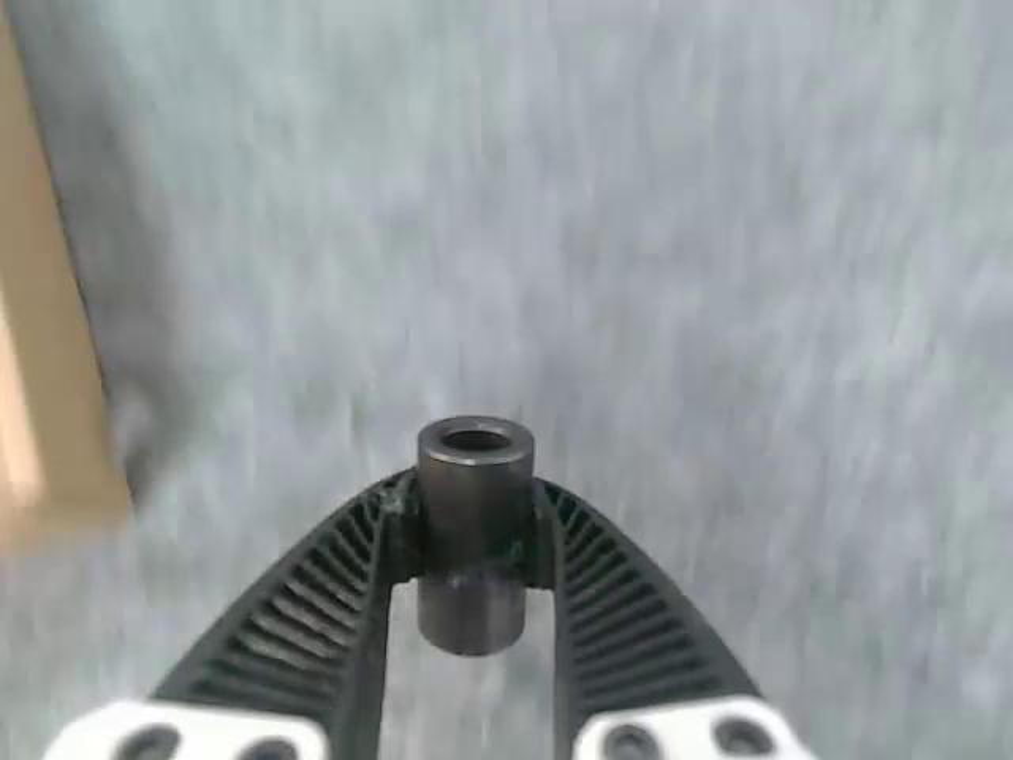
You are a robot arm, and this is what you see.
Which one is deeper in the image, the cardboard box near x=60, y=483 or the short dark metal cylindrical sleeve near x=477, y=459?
Farther: the cardboard box
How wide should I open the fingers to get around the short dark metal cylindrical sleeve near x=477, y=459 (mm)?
16 mm wide.
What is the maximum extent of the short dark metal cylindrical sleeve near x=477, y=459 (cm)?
It measures roughly 3.9 cm.
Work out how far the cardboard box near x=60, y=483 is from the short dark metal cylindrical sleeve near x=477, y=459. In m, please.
Straight line: 0.085 m.
